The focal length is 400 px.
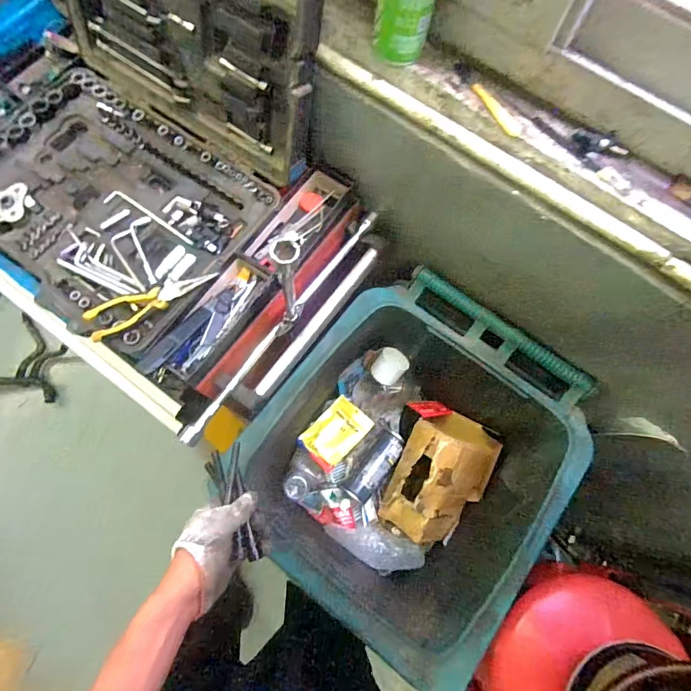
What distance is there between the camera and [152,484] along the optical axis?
169.4 cm

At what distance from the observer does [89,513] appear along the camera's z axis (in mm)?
1564

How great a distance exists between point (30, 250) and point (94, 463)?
121.1cm

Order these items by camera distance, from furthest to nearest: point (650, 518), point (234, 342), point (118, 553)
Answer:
1. point (118, 553)
2. point (650, 518)
3. point (234, 342)

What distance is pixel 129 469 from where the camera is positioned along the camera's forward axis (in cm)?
164.3

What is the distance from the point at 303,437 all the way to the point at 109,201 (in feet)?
1.86

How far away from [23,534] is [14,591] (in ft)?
0.60

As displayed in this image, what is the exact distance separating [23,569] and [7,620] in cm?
15.0

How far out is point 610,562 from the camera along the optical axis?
0.92 meters

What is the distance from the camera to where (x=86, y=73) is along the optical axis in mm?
770

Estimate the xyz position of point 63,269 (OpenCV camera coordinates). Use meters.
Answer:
(-0.441, -0.119, 0.629)

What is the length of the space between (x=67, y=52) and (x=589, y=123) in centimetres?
92.6

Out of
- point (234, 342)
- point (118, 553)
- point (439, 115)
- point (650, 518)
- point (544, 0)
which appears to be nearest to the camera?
point (544, 0)

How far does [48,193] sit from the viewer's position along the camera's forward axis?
682 millimetres

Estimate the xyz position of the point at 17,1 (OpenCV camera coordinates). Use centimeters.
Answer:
(-72.3, -75.8, 88.7)

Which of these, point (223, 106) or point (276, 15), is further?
point (223, 106)

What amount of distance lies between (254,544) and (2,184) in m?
0.72

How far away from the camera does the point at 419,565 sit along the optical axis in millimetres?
814

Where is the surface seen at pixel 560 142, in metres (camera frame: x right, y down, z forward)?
(0.254, -0.240, 0.475)

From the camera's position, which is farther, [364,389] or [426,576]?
[364,389]

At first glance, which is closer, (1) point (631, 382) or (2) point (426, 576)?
(2) point (426, 576)

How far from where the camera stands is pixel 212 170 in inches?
27.55

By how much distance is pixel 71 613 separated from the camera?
1416mm
